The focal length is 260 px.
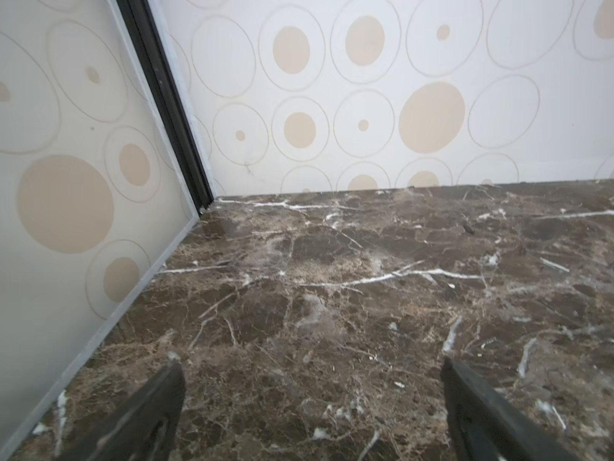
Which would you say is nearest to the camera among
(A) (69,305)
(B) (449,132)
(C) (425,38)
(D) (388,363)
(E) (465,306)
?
(D) (388,363)

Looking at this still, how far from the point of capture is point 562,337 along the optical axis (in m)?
0.215

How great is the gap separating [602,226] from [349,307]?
13.40 inches

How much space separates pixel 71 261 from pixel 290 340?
0.864 feet

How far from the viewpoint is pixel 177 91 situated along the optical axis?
0.453 meters

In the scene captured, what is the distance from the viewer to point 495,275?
10.80 inches

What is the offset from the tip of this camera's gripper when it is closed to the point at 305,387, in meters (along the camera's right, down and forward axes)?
(-0.003, 0.068, 0.113)

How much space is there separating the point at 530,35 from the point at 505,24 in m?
0.040

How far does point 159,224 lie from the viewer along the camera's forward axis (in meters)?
0.432

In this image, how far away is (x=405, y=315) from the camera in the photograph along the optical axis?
24.9 centimetres

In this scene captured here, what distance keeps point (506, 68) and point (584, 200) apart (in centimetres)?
21.3

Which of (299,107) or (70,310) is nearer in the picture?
(70,310)

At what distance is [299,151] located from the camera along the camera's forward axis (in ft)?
1.585

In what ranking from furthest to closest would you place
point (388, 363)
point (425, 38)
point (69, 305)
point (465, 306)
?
point (425, 38)
point (69, 305)
point (465, 306)
point (388, 363)

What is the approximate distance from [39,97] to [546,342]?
1.738 ft

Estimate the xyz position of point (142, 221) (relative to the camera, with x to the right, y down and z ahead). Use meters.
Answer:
(-0.249, -0.013, 0.400)

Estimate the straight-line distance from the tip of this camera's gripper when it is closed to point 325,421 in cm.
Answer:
12.3

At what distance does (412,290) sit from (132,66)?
1.619 ft

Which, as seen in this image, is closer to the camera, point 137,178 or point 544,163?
point 137,178

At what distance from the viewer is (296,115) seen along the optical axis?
452mm

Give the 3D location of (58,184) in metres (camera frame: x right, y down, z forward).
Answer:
(-0.272, -0.048, 0.289)

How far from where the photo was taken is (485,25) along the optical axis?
1.175 feet

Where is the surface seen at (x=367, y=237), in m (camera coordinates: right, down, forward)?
(0.084, 0.008, 0.354)

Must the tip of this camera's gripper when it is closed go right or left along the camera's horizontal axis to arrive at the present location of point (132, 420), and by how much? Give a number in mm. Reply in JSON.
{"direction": "left", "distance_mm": 49}

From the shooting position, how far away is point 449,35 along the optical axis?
0.369 metres

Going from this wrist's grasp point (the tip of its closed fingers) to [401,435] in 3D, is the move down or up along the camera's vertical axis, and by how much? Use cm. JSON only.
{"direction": "down", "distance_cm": 8.2}
